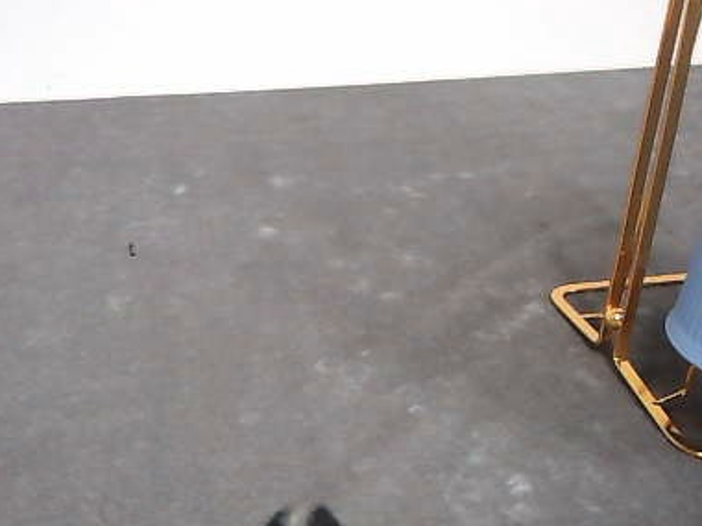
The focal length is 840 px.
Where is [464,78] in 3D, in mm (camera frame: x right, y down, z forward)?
(96, -156, 739)

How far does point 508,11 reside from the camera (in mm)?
717

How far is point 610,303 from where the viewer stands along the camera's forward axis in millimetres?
364

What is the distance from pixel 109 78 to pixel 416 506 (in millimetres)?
502

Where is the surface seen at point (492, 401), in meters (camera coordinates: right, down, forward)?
(0.058, 0.057, 0.344)

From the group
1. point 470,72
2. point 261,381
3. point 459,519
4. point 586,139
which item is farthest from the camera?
point 470,72

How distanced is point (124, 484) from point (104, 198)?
10.22 inches

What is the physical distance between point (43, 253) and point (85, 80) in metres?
0.271

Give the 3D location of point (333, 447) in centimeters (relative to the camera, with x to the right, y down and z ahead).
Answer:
(-0.7, 7.0, 31.4)

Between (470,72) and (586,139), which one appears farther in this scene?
(470,72)

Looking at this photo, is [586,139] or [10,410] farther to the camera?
[586,139]

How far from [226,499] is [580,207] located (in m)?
0.311

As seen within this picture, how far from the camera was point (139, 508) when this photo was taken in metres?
0.283

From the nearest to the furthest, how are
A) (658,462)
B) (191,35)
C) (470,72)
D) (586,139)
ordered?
(658,462) → (586,139) → (191,35) → (470,72)

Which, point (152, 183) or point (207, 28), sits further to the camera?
point (207, 28)

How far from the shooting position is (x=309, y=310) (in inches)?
15.84

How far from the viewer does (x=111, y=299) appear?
1.335ft

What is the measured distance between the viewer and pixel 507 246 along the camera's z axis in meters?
0.467

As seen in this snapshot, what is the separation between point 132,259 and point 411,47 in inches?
14.24

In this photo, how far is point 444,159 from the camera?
0.578m

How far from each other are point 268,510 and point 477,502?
73 millimetres

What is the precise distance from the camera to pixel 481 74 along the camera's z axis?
737 mm

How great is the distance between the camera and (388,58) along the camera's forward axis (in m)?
0.715
